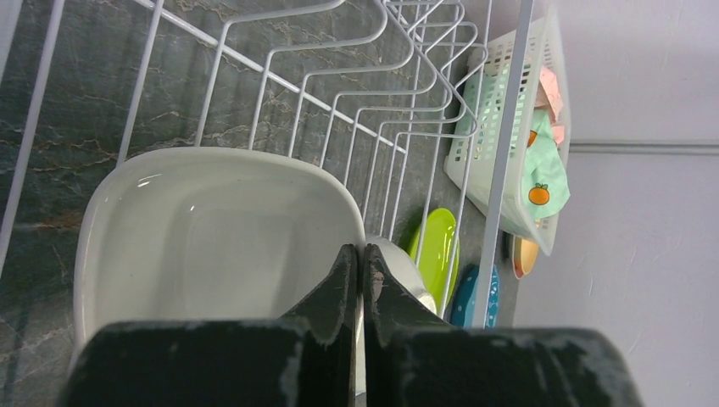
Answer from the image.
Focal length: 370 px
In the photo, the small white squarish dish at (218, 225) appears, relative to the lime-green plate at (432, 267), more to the left.
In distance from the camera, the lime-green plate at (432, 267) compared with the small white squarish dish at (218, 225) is farther.
